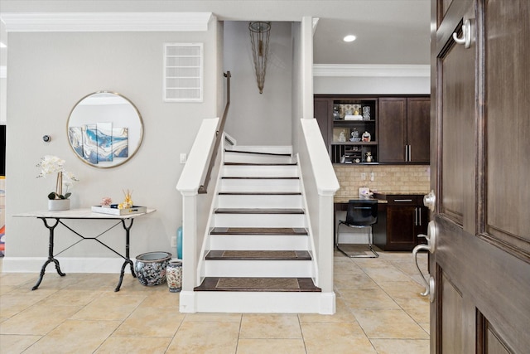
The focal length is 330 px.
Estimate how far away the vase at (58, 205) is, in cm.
350.5
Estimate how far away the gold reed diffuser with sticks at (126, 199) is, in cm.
348.0
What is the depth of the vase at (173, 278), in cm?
314.8
